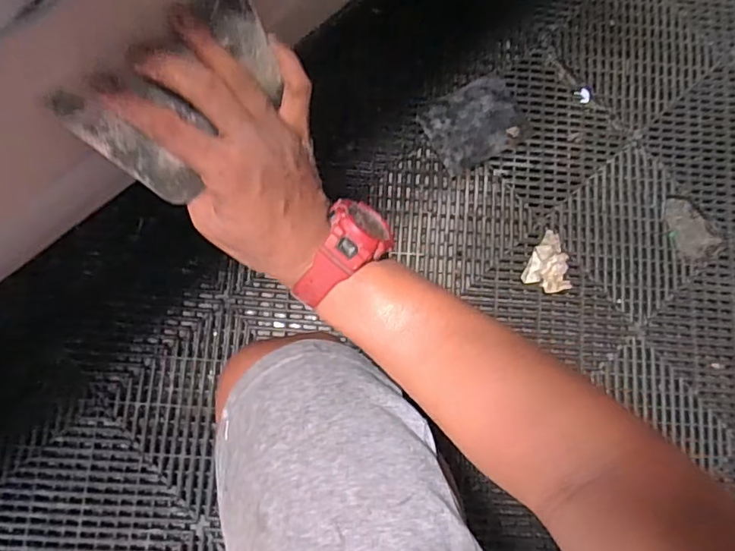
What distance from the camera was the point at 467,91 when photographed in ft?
2.611

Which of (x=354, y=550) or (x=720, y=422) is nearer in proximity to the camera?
(x=354, y=550)

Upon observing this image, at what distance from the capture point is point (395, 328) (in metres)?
0.361

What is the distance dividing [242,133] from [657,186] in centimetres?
69.7

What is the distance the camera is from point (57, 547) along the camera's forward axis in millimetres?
662

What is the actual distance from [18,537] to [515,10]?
0.983 metres

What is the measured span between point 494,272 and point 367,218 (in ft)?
1.322

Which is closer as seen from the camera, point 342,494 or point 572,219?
point 342,494

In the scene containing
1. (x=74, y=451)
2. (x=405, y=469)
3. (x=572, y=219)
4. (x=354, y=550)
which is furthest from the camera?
(x=572, y=219)

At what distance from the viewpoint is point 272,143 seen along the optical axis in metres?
0.341

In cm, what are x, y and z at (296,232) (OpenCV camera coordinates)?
(-4.8, -2.9, 36.3)

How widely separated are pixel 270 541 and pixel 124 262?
48.7cm

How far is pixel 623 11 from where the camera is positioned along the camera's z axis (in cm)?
83.8

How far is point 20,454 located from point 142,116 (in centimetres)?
57.5

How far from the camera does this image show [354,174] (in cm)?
77.1

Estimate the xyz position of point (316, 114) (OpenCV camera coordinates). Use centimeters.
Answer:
(-7.2, -22.7, 76.3)

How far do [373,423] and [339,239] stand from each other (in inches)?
5.89

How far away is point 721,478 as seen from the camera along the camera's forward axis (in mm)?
742

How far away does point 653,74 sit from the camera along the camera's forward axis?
82.6 centimetres

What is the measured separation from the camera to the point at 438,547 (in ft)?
1.285

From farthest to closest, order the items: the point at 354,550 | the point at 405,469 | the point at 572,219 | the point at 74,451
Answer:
the point at 572,219, the point at 74,451, the point at 405,469, the point at 354,550

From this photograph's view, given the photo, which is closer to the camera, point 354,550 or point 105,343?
point 354,550

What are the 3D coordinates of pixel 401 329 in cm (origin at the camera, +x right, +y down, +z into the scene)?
(2.2, 3.6, 35.9)
